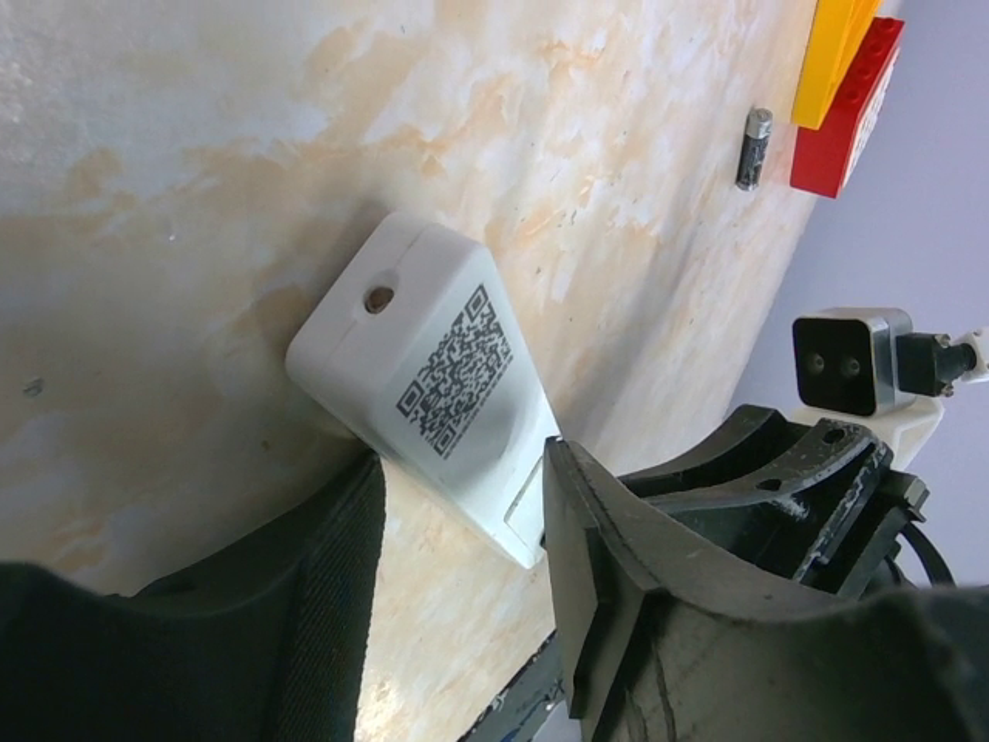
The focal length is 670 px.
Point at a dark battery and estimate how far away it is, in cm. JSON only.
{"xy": [759, 116], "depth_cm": 30.0}
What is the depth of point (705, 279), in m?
0.364
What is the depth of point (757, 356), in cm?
75.1
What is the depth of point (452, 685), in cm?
28.1
